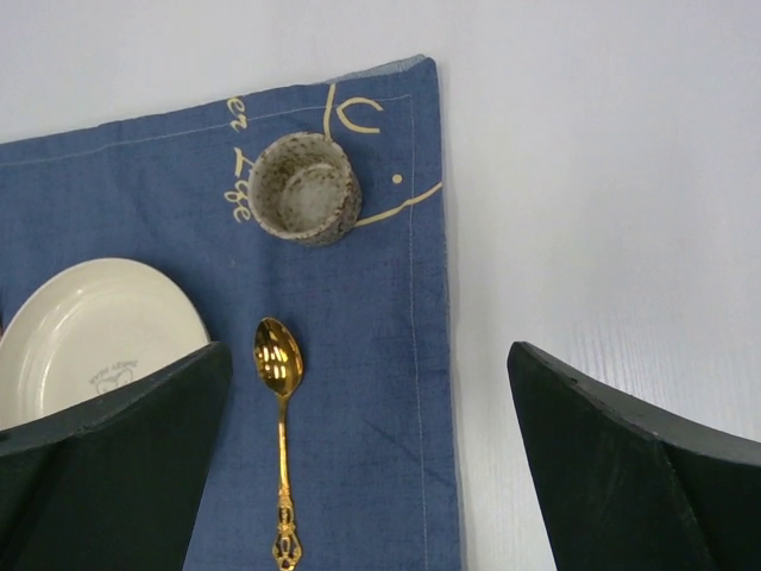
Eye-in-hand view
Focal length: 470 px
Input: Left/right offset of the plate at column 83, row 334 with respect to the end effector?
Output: 22.6 cm to the left
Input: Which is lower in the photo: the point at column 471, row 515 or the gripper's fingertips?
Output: the point at column 471, row 515
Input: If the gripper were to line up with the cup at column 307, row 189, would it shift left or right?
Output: left
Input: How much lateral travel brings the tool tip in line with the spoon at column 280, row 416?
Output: 6.3 cm to the left
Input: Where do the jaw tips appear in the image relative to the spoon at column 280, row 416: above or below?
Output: above
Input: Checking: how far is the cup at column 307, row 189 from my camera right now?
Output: 33.4 cm
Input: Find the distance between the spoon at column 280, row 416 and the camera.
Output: 31.2 cm
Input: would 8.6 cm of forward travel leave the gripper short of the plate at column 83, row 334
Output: yes
